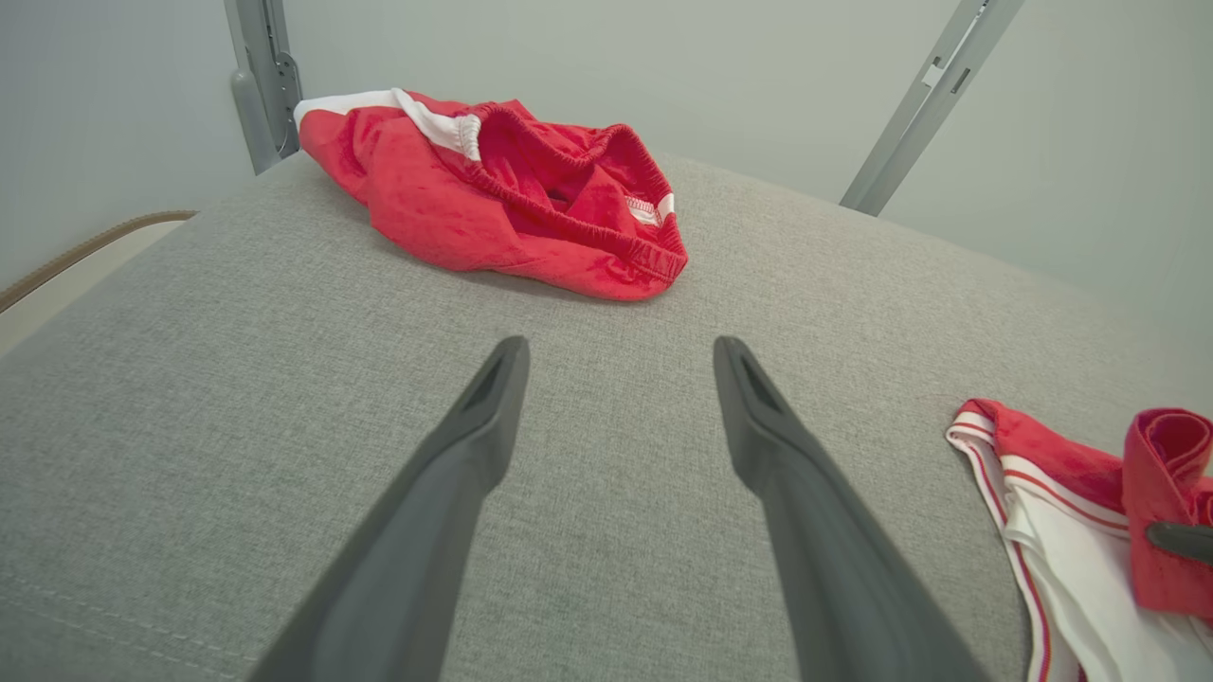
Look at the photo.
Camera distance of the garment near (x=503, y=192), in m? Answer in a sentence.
The garment near (x=503, y=192) appears at a camera distance of 0.26 m.

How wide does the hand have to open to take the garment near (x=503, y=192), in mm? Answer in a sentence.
The garment near (x=503, y=192) has a width of 94 mm.

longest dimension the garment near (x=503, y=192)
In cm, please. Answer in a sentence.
Based on the photo, the length of the garment near (x=503, y=192) is estimated at 23 cm.

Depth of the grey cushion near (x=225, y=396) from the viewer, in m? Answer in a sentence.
From the viewpoint of this photo, the grey cushion near (x=225, y=396) is 0.19 m away.

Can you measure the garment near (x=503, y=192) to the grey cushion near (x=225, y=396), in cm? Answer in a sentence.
The straight-line distance between the garment near (x=503, y=192) and the grey cushion near (x=225, y=396) is 16 cm.

